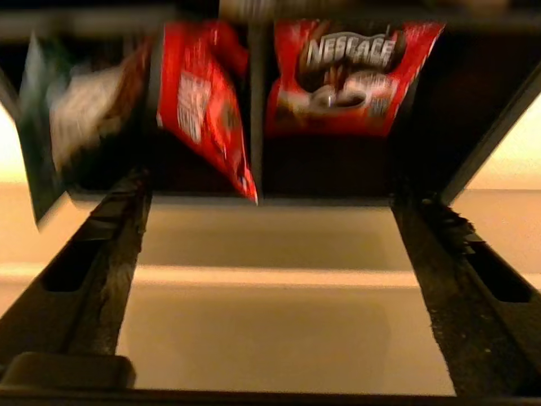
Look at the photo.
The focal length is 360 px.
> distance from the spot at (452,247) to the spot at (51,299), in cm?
approx 9.9 cm
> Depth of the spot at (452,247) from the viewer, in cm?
Around 10.2 cm.
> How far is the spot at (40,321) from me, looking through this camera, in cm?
6.4 cm or so.
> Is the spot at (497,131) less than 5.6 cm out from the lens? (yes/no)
no
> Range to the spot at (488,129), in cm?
The depth is 13.5 cm.
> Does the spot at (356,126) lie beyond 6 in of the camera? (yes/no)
yes
